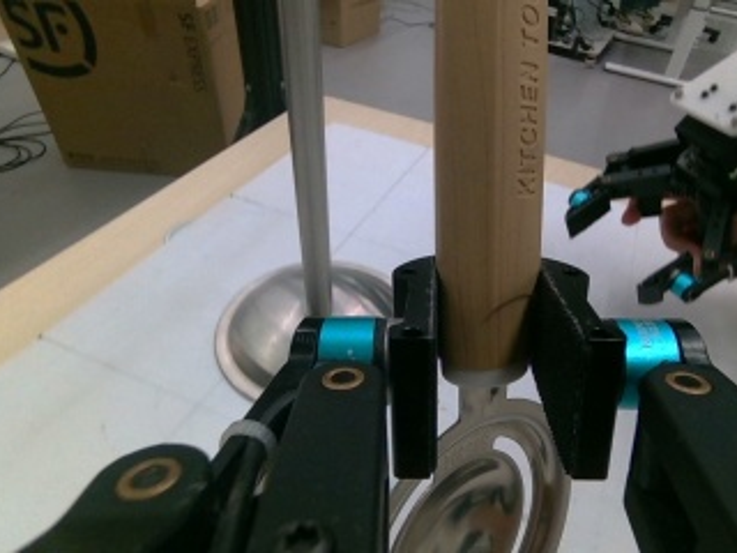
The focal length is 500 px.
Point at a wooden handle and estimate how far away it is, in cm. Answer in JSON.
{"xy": [489, 63], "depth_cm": 8.9}
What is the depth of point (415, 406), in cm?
7.9
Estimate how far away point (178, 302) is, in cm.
37.5
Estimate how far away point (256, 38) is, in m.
1.216
